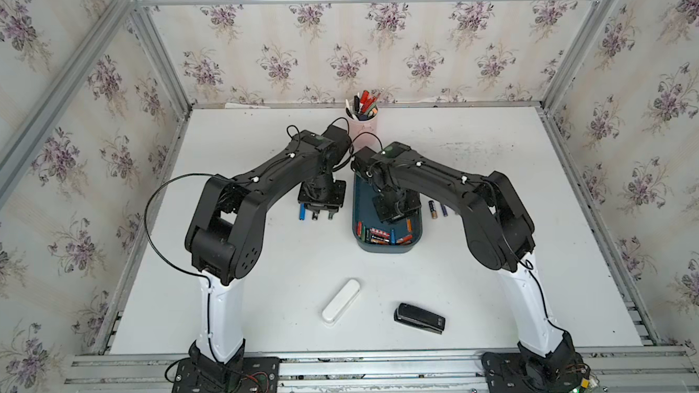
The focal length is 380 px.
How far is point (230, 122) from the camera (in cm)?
124.1
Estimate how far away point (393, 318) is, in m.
0.822
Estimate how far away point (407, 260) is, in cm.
90.8
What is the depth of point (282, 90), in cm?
122.9
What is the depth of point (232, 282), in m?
0.547
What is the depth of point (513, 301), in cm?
62.9
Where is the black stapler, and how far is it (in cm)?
(405, 313), 79.1 cm
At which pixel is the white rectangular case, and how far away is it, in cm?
(332, 311), 79.6 cm
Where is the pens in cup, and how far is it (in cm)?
(364, 107), 109.1 cm
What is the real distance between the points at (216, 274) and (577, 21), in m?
1.078
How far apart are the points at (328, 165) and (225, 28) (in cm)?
58.2
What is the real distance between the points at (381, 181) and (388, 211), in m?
0.150
